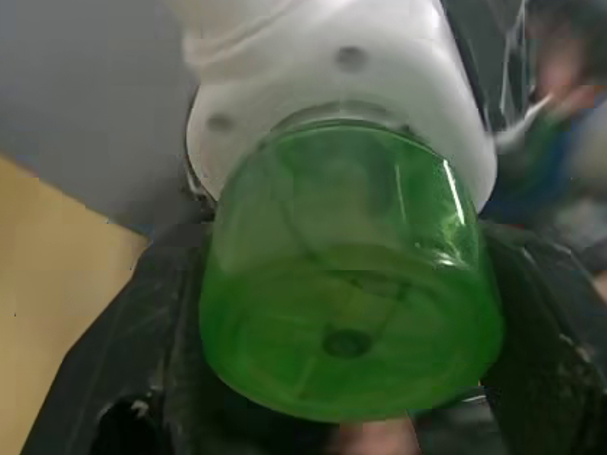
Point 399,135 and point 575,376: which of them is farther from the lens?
Point 399,135 is further.
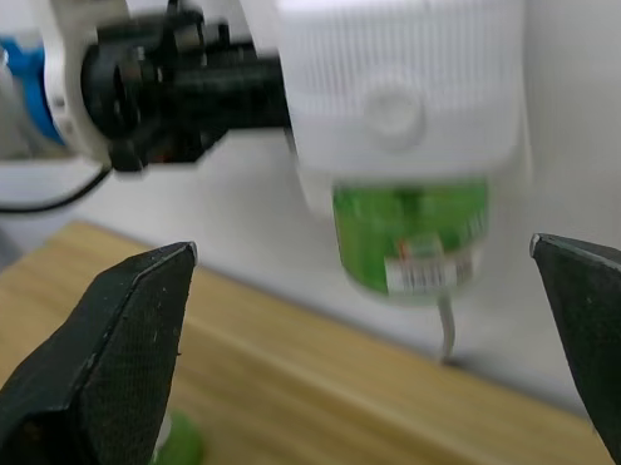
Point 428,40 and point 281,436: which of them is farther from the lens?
Point 281,436 is further.
